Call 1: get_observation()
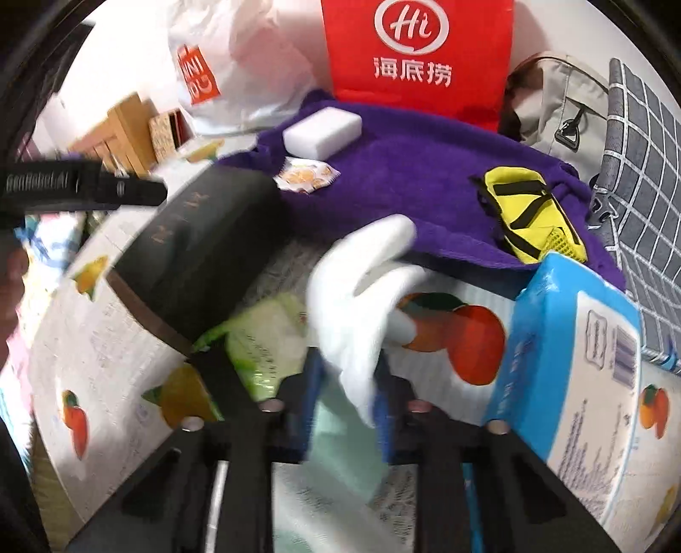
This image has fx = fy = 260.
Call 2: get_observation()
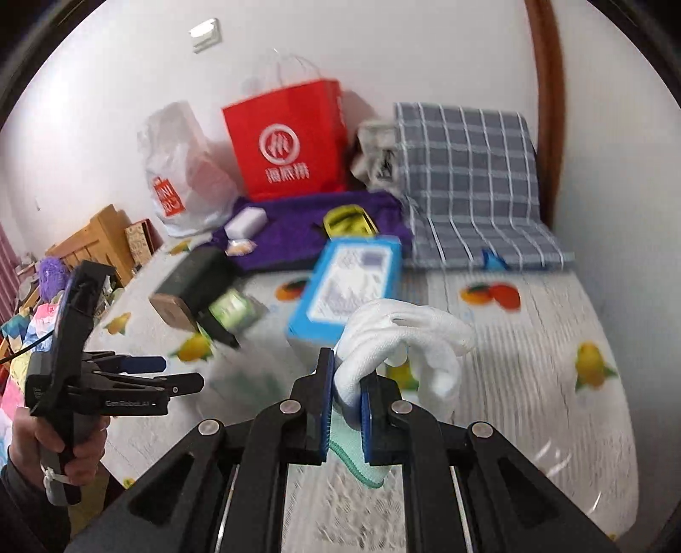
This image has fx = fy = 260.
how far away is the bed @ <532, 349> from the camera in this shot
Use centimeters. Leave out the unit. 23.0
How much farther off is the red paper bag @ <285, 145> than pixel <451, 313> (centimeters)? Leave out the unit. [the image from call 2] 16.9
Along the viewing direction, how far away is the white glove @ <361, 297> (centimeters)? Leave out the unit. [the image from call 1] 10.0
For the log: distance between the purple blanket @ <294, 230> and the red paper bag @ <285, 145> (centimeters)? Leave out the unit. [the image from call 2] 17.9
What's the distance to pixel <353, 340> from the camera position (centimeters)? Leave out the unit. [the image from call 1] 9.8
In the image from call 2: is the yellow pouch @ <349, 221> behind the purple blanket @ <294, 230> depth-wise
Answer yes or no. no
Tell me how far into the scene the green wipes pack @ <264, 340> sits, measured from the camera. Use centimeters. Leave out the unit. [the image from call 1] 13.4
